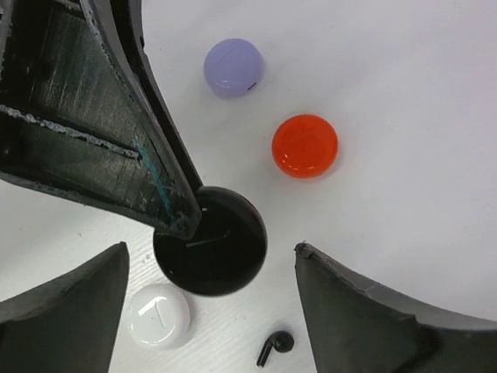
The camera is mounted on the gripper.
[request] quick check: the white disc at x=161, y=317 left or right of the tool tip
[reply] Left
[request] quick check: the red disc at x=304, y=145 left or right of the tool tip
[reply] Right
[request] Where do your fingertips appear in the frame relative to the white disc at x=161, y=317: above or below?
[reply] Above
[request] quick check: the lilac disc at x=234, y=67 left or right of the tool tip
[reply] Right
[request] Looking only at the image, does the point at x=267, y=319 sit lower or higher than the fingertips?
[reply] Lower
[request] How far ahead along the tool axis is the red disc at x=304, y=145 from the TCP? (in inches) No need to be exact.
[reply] 5in
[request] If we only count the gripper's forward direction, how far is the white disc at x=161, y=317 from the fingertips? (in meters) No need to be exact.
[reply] 0.02m
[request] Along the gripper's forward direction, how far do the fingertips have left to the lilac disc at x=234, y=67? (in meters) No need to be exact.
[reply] 0.18m
